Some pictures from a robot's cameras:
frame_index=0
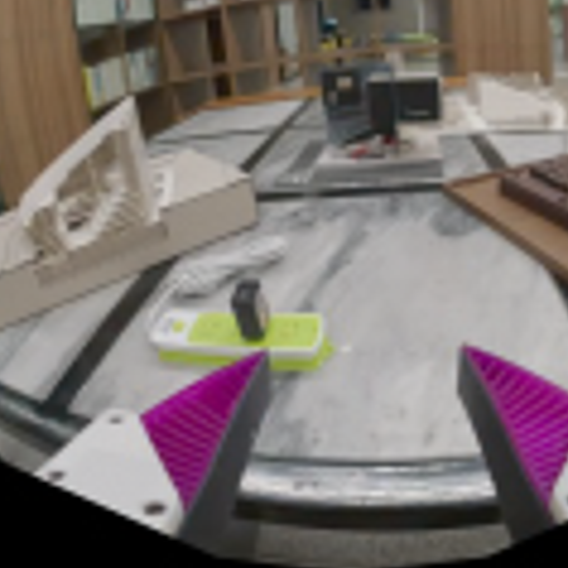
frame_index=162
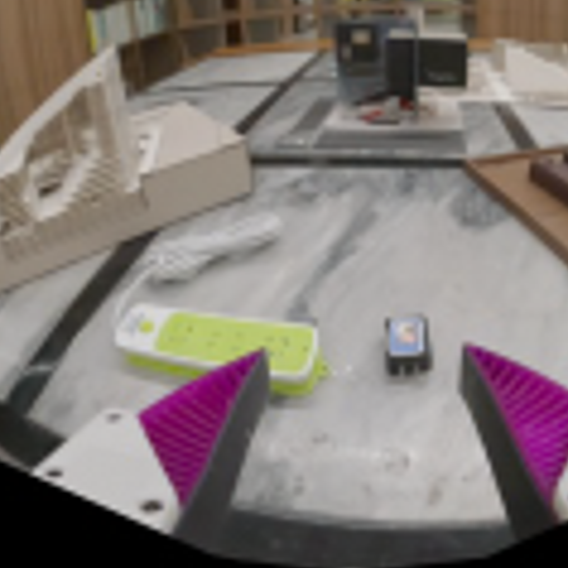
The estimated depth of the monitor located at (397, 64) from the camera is 696 millimeters.
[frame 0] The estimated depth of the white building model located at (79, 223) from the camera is 663 millimeters.
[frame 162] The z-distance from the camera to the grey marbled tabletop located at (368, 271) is 466 millimeters.
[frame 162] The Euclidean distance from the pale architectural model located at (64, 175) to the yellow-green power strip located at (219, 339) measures 393 millimeters.
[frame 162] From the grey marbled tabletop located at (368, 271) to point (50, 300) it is 404 millimeters.
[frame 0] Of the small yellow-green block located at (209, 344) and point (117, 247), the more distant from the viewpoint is point (117, 247).
